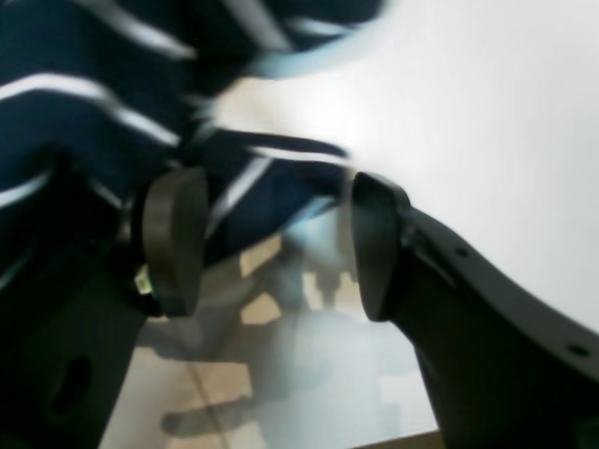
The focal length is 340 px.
Input: Depth reading at the surface at [448, 173], in cm? Number only.
Output: 14.7
Input: Farther one, the surface at [253, 431] or the surface at [538, 31]?
Output: surface at [253, 431]
Input: the surface at [553, 232] or the surface at [586, 45] nearer to camera
Output: surface at [586, 45]
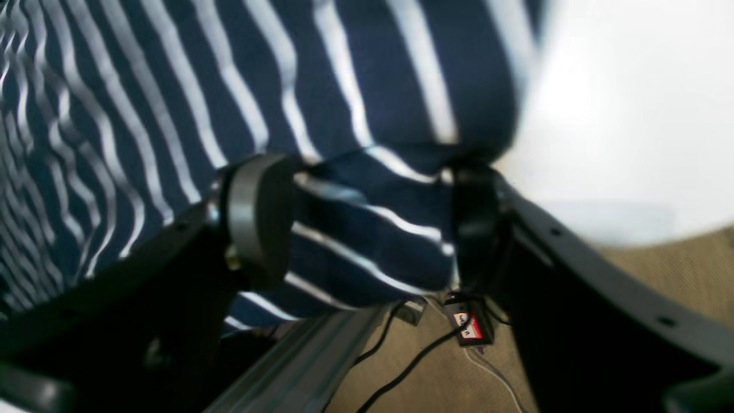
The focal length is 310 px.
Input: Depth reading at the striped t-shirt at [372, 229], in cm? Number only.
Output: 12.4
Input: Farther one, the surface at [321, 160] or the surface at [105, 242]?
Output: surface at [105, 242]
Input: the surface at [92, 48] or the surface at [334, 149] nearer to camera
Output: surface at [334, 149]
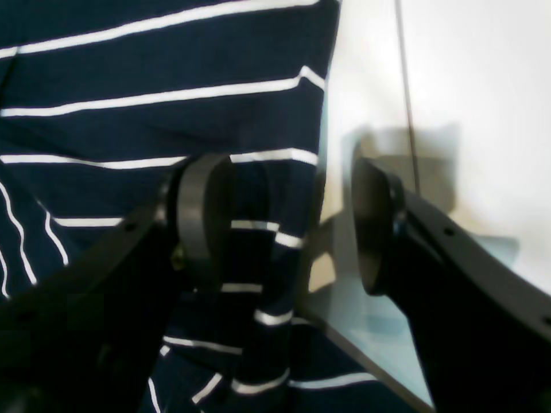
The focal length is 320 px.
Input: Depth reading at the bare table at [523, 85], in cm? Number only.
Output: 9.2
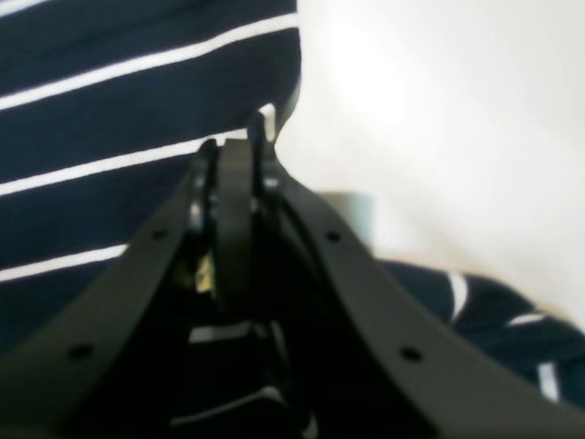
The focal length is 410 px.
Input: Depth reading at the surface at [352, 169], in cm? Number only.
Output: 12.6
